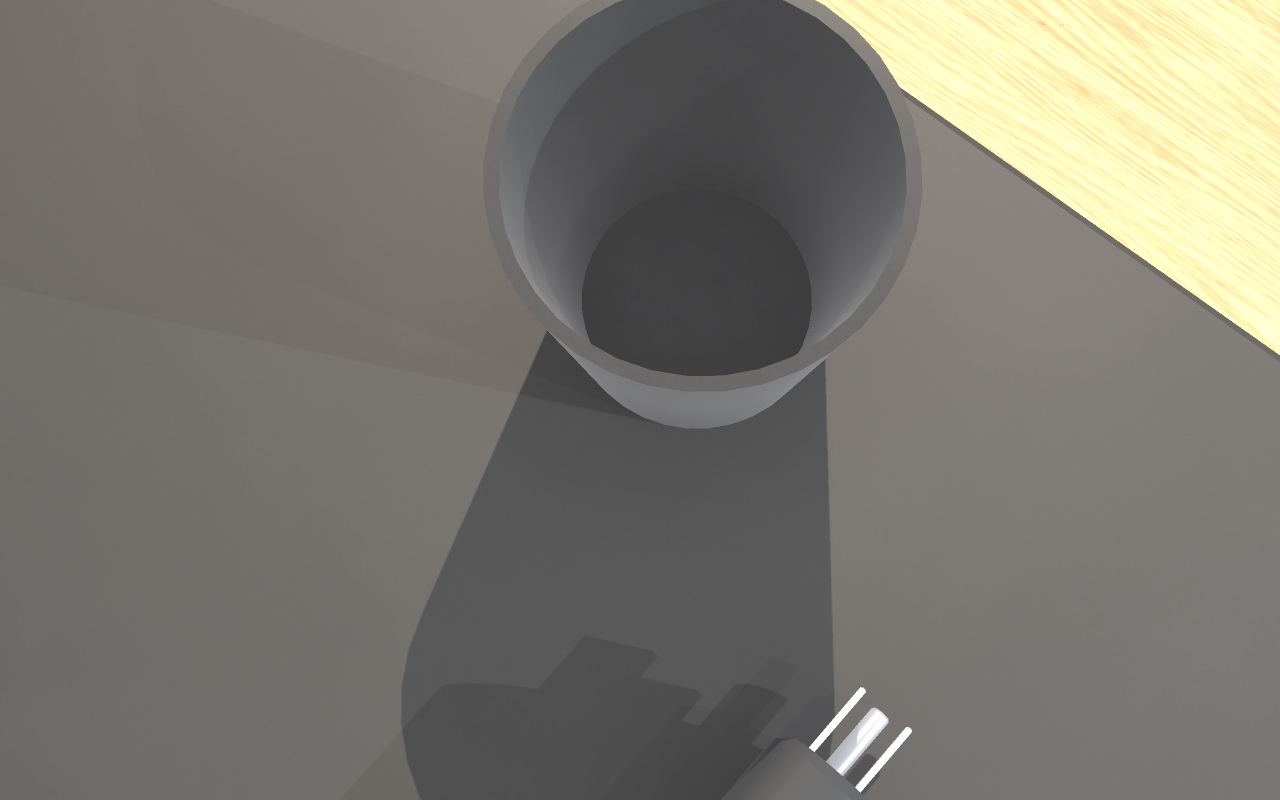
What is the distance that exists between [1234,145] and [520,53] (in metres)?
0.822

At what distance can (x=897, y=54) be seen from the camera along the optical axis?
4.385 feet

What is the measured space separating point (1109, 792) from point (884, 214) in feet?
0.478

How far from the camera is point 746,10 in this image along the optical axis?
1.592 ft

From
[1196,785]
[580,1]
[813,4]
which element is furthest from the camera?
[580,1]

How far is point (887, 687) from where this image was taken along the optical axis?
549 mm

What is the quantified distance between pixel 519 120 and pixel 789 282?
106 millimetres

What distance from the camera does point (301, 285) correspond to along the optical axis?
22.42 inches

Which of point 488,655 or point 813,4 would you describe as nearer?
point 813,4

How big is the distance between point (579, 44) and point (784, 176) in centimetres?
7.8

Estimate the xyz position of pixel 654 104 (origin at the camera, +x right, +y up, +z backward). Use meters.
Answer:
(0.003, 0.062, -0.524)

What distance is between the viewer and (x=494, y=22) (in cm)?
58.2

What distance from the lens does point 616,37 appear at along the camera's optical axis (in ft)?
1.607

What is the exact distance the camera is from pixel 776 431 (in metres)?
0.561

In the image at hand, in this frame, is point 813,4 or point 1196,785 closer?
point 813,4

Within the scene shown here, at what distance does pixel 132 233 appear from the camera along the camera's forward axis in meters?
0.572

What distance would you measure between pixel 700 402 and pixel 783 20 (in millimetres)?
76

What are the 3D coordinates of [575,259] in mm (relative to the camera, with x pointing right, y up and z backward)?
(-14, 31, -552)

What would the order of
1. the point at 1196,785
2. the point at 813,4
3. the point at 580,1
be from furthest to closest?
1. the point at 580,1
2. the point at 1196,785
3. the point at 813,4

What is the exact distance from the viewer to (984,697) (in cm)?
54.9

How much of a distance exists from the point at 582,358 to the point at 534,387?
9.8 cm

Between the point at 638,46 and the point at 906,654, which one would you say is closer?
the point at 638,46

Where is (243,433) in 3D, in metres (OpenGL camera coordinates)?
(-0.090, -0.008, -0.563)
